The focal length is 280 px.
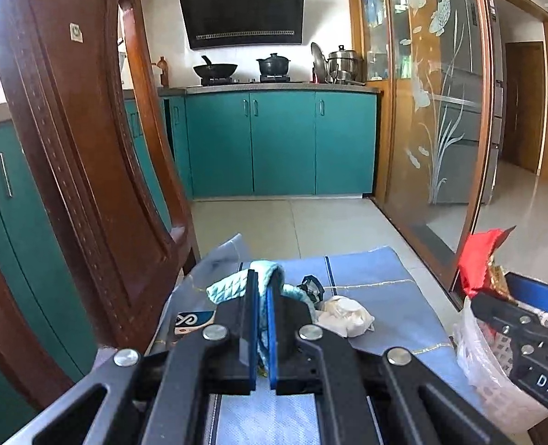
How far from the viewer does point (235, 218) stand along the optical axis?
1.723 m

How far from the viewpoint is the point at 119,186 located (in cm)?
29.1

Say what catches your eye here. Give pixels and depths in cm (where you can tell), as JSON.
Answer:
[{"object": "crumpled white tissue wad", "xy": [344, 316], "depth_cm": 34.9}, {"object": "red snack wrapper", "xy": [481, 253], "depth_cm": 13.7}, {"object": "pale blue quilted cloth", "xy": [368, 279], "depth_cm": 47.6}, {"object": "flat white-and-blue printed packet", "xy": [190, 320], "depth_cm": 37.4}, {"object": "crumpled light-blue paper towel", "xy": [230, 287], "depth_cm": 12.1}, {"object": "clear bag", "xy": [479, 366]}]

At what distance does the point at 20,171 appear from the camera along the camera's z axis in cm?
40.7

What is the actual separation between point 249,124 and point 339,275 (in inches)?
57.21

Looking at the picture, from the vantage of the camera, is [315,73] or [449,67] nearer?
[449,67]

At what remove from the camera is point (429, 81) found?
1.059 meters

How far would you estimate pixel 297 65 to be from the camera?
1945 mm

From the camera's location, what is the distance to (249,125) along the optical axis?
1.730 m

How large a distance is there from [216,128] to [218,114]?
0.311 feet

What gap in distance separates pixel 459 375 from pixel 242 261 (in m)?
0.462

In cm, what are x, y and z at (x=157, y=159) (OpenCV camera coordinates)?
(-18.7, -10.1, 42.1)

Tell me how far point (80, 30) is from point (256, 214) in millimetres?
1572

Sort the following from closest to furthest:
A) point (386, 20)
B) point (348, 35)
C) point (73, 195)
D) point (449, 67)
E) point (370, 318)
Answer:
point (73, 195) → point (370, 318) → point (449, 67) → point (386, 20) → point (348, 35)

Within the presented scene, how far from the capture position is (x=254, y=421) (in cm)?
25.3

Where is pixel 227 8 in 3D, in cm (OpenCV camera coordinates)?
(-31.8, -153.9, 159.6)

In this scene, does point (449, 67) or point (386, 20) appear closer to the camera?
point (449, 67)

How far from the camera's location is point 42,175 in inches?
6.89
